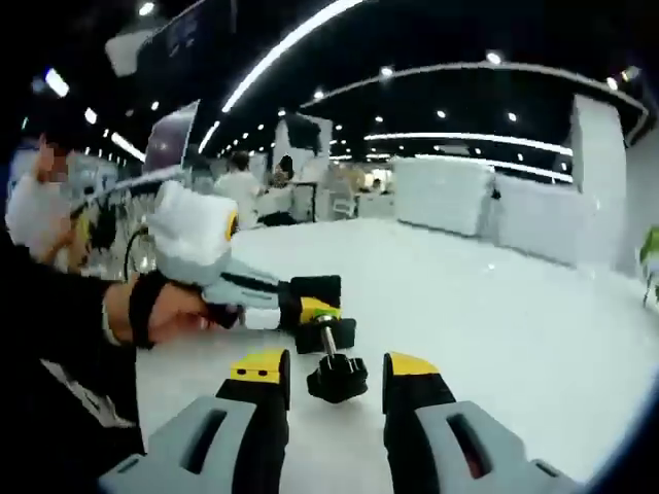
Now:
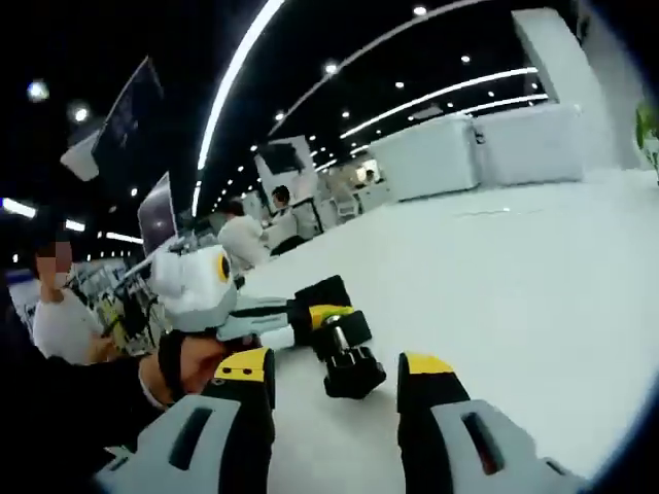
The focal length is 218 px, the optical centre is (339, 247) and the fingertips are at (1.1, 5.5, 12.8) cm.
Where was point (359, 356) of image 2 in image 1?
[354, 366]
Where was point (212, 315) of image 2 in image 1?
[206, 272]
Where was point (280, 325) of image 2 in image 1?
[270, 306]
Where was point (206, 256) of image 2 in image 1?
[219, 209]
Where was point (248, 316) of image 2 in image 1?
[238, 284]
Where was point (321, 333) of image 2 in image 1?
[308, 327]
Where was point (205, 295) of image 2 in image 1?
[204, 248]
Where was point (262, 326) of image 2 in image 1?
[251, 301]
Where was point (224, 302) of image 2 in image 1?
[221, 261]
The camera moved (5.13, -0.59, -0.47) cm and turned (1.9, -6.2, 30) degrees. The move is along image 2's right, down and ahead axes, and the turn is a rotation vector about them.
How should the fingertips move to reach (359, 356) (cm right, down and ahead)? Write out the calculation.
In image 1: (354, 366)
Lens distortion: too large to triangulate
Estimated depth ≈ 11.3 cm
Right of the camera ≈ 1.1 cm
Down from the camera ≈ 6.2 cm
From the fingertips = (right, down, depth) - fingertips = (1.1, 6.2, 11.3) - (1.1, 5.5, 12.8) = (0.0, 0.7, -1.5) cm
Between the fingers? yes
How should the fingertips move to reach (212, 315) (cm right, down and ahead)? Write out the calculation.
In image 1: (206, 272)
Lens distortion: too large to triangulate
Estimated depth ≈ 15.6 cm
Right of the camera ≈ -10.8 cm
Down from the camera ≈ 5.8 cm
From the fingertips = (right, down, depth) - fingertips = (-10.8, 5.8, 15.6) - (1.1, 5.5, 12.8) = (-11.9, 0.3, 2.8) cm
Between the fingers? no
